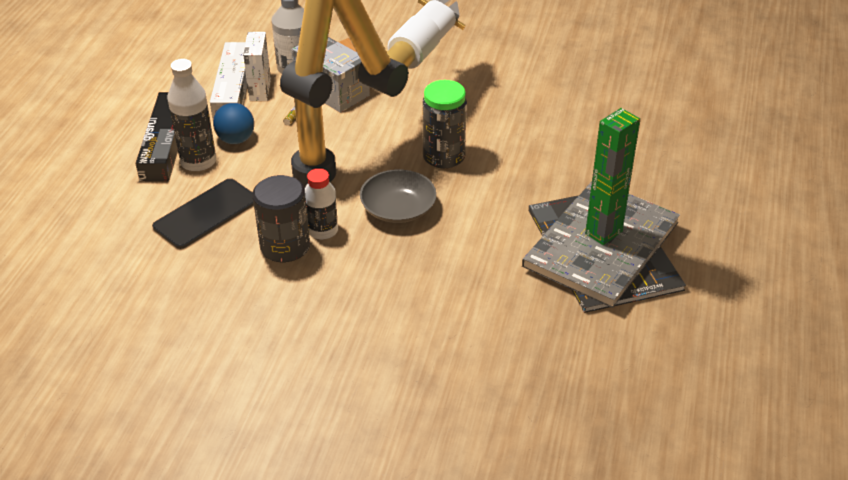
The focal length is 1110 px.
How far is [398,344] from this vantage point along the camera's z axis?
4.916ft

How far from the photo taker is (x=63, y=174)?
5.788 ft

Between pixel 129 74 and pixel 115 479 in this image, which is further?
pixel 129 74

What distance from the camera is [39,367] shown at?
1471mm

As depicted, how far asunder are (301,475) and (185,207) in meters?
0.528

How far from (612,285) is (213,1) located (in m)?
1.042

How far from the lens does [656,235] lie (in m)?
1.615

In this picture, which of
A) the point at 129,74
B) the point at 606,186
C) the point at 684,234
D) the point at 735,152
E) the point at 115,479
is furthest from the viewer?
the point at 129,74

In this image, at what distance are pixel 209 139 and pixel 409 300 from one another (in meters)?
0.441

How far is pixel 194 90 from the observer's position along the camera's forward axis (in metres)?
1.683

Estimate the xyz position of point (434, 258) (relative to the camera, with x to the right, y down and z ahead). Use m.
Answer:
(0.015, 0.027, 1.620)

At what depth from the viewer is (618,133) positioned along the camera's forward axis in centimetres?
146.2

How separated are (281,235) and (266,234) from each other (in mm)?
23

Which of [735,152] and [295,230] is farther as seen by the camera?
[735,152]

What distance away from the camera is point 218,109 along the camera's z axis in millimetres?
1793

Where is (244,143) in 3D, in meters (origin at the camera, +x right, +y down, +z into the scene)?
(-0.294, -0.158, 1.821)

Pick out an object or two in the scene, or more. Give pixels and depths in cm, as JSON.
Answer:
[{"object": "jar", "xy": [444, 123], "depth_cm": 170.3}]

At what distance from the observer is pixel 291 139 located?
1.828 m
